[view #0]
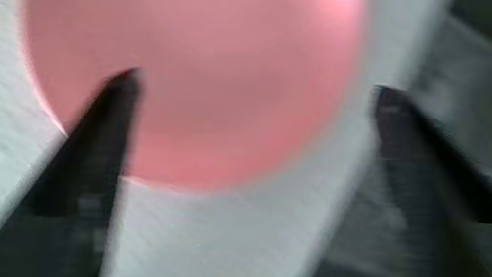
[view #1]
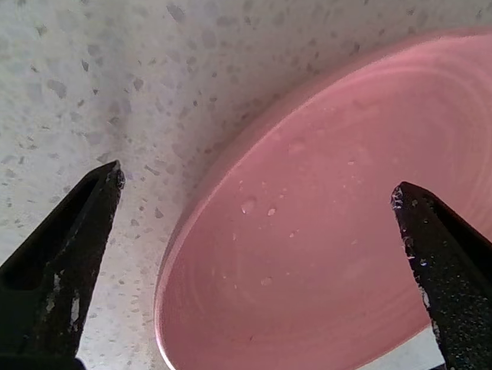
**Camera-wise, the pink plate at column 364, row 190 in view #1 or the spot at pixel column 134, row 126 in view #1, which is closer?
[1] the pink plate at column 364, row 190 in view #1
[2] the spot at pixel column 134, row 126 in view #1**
2

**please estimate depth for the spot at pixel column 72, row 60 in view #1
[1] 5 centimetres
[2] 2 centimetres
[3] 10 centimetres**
3

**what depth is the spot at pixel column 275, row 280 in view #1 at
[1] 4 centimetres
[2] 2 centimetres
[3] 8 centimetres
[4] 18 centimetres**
4

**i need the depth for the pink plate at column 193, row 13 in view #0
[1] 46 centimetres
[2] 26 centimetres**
2

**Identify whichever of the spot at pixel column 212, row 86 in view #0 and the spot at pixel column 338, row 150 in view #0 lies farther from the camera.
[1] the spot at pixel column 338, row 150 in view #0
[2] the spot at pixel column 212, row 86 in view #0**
1

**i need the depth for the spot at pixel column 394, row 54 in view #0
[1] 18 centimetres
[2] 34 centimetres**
2

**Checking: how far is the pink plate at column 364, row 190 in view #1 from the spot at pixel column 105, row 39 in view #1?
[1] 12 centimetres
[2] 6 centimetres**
1

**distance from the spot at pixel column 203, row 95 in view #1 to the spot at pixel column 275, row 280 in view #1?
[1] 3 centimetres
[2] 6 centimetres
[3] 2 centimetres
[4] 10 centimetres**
4

